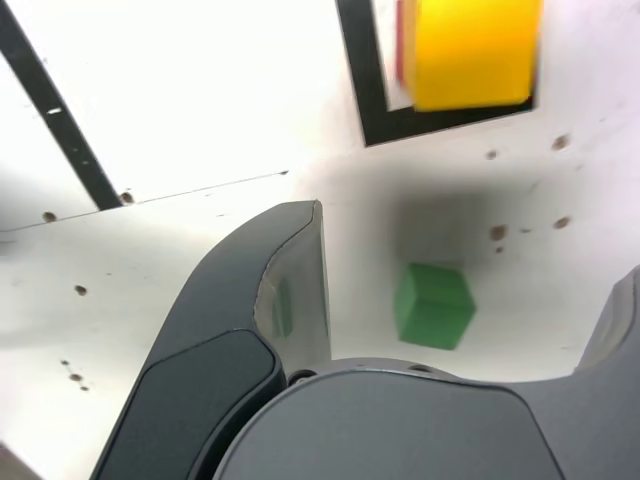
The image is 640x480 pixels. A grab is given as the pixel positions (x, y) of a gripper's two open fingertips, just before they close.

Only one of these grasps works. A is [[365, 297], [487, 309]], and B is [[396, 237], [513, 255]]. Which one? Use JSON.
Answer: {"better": "A", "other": "misses"}

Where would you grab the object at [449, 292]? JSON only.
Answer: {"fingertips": [[371, 283], [482, 315]]}

